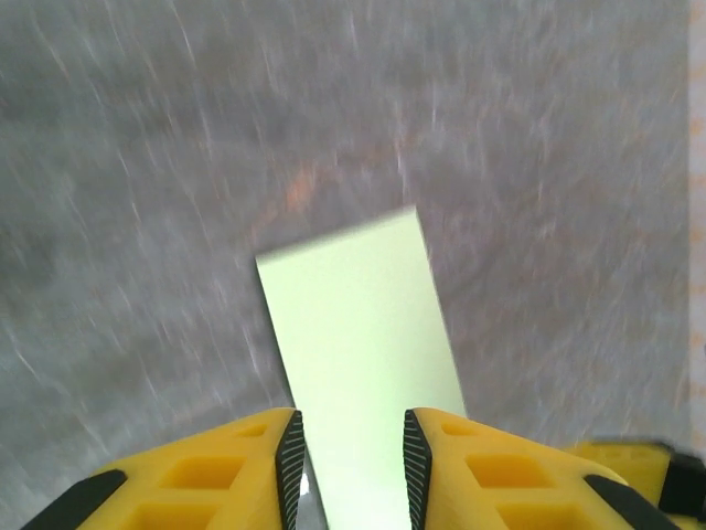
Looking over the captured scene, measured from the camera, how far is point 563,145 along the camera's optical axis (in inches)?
12.63

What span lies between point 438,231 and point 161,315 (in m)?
0.15

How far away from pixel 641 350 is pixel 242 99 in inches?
17.89

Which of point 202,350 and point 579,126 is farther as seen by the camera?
point 579,126

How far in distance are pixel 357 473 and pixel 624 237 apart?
342 mm

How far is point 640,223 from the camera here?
1.385 ft

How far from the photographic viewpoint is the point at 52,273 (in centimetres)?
12.7

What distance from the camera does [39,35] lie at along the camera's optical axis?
12.4 centimetres

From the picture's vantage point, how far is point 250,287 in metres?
0.17

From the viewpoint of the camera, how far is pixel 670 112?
0.47 m

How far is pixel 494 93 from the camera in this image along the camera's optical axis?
26.5 centimetres

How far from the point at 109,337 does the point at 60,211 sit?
0.135 feet

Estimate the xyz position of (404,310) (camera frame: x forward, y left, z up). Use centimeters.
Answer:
(21.9, -2.9, -2.3)

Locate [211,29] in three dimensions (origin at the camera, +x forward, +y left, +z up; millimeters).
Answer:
(155, 49, 85)

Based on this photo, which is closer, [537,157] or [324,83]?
[324,83]

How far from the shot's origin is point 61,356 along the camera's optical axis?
0.424ft

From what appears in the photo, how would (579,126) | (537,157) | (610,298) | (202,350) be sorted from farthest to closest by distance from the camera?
(610,298) → (579,126) → (537,157) → (202,350)

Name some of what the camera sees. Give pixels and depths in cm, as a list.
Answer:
- paper (359,320): 20.1 cm
